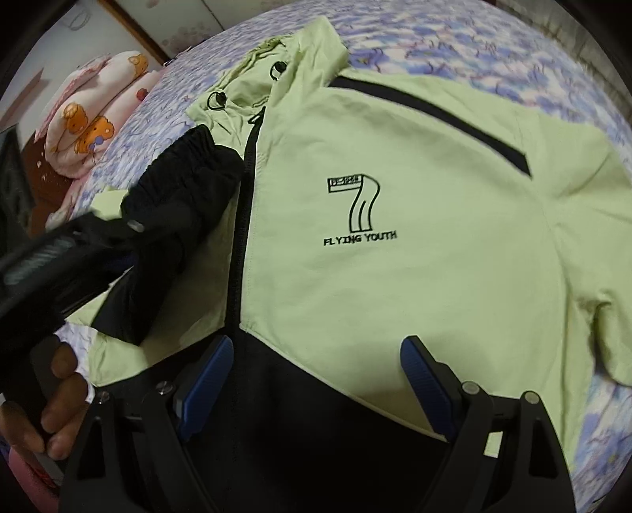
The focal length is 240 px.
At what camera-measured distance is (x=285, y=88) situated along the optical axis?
0.698ft

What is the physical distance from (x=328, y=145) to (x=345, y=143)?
0.052ft

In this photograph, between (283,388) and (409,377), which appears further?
(283,388)

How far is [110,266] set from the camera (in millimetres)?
130

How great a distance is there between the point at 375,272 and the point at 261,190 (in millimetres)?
125

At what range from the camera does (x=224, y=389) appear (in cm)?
16.4

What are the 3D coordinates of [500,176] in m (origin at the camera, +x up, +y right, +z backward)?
(0.070, 0.135, -0.130)

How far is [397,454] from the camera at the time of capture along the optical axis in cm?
11.4

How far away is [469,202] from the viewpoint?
0.455 feet

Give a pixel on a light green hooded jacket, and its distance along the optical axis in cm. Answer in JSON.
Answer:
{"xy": [415, 245], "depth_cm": 14.9}

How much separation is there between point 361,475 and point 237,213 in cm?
23.1

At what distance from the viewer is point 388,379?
13.2 cm

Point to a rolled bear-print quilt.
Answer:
[91,126]

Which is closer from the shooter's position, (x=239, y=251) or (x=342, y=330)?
(x=342, y=330)

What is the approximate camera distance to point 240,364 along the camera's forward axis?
0.17 metres

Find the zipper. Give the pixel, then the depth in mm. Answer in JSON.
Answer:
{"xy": [241, 221], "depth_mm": 203}

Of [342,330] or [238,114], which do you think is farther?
[238,114]

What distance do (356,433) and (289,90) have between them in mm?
322

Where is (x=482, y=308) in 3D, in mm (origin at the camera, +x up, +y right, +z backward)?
(-22, 101, -122)

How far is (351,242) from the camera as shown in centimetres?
16.4
